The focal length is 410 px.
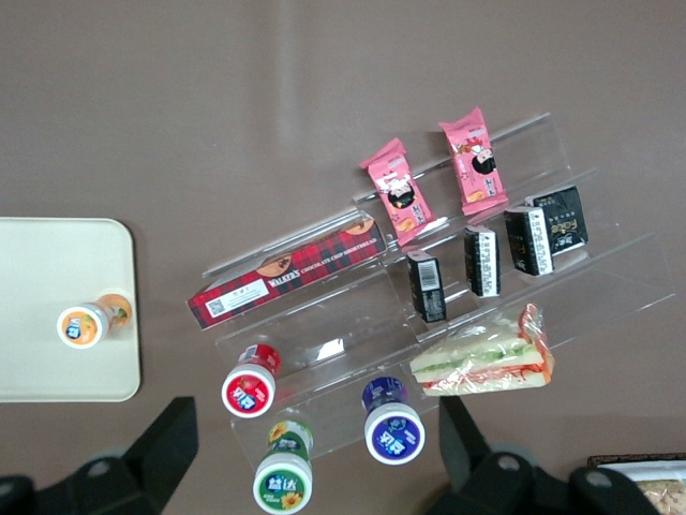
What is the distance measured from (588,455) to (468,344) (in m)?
0.422

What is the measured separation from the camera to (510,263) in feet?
1.678

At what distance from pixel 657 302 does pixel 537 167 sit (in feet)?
0.883

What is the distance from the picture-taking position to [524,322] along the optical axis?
0.376 meters

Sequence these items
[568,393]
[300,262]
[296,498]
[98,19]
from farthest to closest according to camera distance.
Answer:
[568,393] > [98,19] > [300,262] > [296,498]

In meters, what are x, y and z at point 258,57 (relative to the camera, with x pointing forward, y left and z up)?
(0.548, 0.119, 0.268)

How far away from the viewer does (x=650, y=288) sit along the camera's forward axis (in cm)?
59.5

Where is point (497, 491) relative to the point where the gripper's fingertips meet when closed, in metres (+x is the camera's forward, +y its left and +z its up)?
(-0.070, -0.041, 0.005)

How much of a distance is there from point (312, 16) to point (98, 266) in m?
0.452

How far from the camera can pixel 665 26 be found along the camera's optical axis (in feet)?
1.828

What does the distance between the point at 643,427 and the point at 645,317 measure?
0.177 meters

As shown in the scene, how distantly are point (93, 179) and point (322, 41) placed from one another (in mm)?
364

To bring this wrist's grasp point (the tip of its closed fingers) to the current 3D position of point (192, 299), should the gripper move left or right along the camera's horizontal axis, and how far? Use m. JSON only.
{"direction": "left", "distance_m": 0.170}

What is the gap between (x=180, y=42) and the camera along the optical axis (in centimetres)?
54.3

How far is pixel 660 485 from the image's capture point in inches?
24.05

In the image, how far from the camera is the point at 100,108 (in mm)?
551

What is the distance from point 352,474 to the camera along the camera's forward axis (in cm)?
63.2

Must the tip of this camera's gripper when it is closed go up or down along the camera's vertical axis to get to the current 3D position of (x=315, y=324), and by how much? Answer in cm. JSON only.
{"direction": "down", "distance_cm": 4.2}

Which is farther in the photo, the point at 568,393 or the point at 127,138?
the point at 568,393

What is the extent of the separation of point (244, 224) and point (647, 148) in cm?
57.8

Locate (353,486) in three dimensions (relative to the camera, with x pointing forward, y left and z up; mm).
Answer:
(634, -9, -353)

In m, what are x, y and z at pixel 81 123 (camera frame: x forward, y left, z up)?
(0.553, 0.359, 0.181)

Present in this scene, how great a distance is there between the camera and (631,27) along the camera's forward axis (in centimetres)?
55.6

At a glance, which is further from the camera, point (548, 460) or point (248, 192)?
point (548, 460)

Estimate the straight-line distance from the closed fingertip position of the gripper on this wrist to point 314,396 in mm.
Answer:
404

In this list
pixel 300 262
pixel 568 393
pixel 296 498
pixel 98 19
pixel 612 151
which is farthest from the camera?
pixel 568 393
